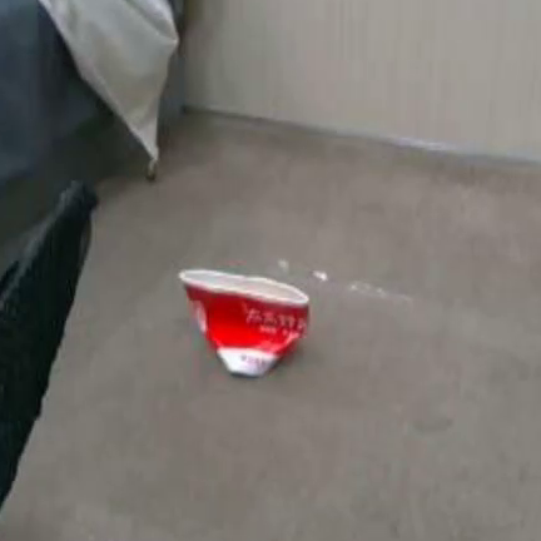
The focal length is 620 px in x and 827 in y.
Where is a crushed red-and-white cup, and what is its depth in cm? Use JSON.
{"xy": [251, 316], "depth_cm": 71.8}
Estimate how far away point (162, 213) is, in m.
1.011
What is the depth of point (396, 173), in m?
1.112
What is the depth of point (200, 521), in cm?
56.0
